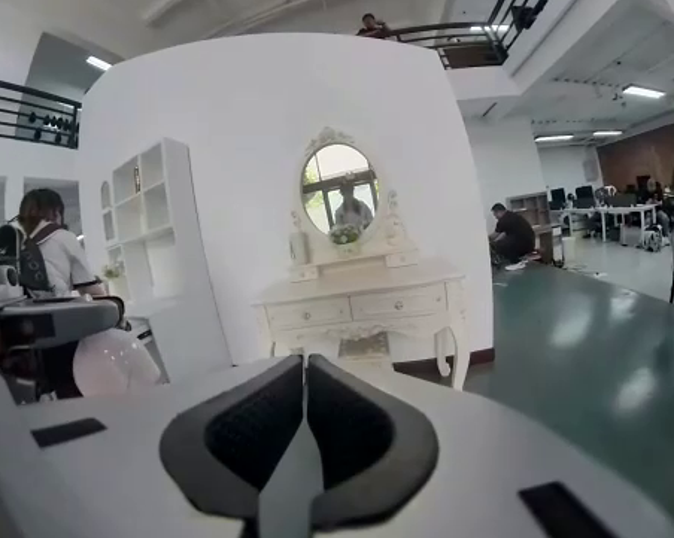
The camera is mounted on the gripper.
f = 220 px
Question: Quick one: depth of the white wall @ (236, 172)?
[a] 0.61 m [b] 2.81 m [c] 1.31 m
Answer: [c] 1.31 m

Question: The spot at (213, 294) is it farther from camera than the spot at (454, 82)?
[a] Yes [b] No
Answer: [b] No

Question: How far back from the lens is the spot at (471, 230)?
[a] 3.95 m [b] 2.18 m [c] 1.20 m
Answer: [c] 1.20 m

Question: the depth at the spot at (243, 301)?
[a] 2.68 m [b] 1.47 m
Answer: [b] 1.47 m

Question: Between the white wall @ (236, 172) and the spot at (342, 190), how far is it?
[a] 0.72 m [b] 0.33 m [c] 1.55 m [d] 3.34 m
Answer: [a] 0.72 m

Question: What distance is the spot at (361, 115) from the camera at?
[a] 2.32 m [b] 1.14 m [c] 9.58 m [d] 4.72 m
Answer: [b] 1.14 m

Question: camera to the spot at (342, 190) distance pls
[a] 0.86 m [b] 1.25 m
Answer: [b] 1.25 m

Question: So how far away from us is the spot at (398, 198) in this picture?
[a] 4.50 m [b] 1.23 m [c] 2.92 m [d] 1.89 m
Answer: [b] 1.23 m

